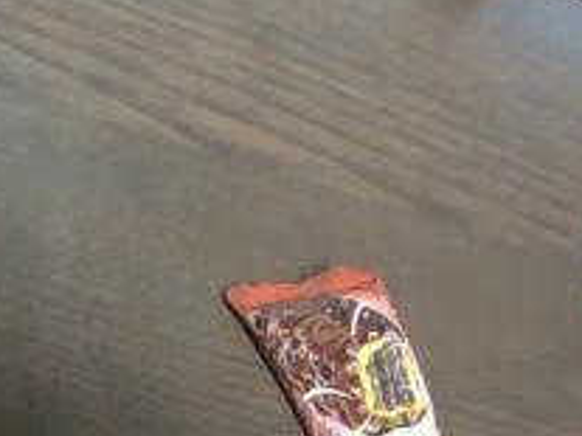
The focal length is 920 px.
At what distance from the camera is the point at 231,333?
0.28m

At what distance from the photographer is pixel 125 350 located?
0.26m

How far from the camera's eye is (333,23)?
399mm

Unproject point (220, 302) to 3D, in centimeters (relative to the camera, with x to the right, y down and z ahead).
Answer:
(-2.3, 2.6, 28.3)

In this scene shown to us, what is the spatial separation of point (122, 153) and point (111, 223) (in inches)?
1.21

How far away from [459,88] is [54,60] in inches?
7.17

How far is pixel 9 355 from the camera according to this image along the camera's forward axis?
24.4 centimetres

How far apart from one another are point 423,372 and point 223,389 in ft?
0.23

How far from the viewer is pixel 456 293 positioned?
329mm

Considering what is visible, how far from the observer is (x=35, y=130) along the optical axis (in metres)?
0.29

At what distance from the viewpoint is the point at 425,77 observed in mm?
402

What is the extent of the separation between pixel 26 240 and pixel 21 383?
47 millimetres

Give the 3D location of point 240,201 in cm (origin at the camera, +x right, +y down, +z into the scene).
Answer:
(-1.8, -0.6, 31.3)

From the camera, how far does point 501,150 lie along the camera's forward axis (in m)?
0.39

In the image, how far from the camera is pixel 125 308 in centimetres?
26.8

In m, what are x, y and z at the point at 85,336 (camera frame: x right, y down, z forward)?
(-0.059, 0.033, 0.257)
